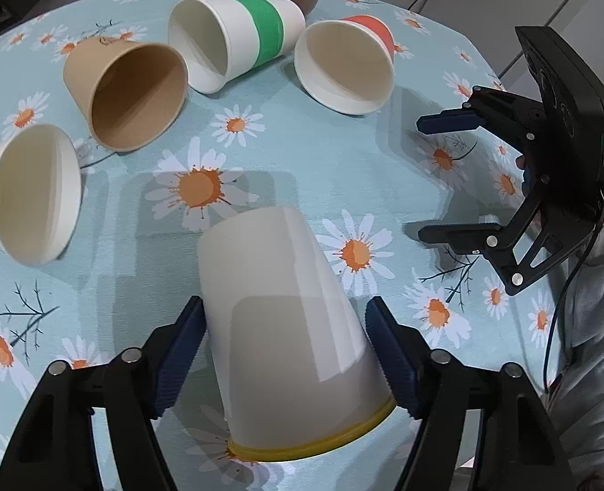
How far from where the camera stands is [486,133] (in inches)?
10.12

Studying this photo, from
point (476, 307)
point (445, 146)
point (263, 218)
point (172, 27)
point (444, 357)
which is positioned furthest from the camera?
point (445, 146)

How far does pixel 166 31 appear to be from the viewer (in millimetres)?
183

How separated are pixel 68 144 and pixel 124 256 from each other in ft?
0.251

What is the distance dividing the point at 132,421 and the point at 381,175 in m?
0.197

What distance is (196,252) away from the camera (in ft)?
0.473

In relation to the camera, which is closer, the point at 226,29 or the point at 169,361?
the point at 169,361

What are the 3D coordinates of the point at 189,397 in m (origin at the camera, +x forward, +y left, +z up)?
(0.123, 0.058, -0.082)

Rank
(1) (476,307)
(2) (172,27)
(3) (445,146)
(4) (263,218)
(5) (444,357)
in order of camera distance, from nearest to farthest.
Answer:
(5) (444,357)
(4) (263,218)
(2) (172,27)
(1) (476,307)
(3) (445,146)

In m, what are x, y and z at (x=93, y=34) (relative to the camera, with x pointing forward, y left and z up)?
(0.163, 0.216, 0.220)

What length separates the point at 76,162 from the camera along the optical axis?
0.120 metres

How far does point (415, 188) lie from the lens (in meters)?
0.197

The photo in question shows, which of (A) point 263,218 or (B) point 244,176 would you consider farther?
(B) point 244,176

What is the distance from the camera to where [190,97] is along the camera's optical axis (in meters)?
0.169

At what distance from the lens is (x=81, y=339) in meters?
0.113

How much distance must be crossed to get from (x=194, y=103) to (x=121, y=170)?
0.071 metres

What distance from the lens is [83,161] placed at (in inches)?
5.38

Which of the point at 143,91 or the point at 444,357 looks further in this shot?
the point at 143,91

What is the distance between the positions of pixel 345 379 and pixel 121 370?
0.070m

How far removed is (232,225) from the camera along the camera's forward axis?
113 millimetres

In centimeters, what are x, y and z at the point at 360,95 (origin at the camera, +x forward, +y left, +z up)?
(18.8, -4.6, 11.4)

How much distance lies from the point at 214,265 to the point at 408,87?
0.256 metres

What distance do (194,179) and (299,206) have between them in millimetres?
67
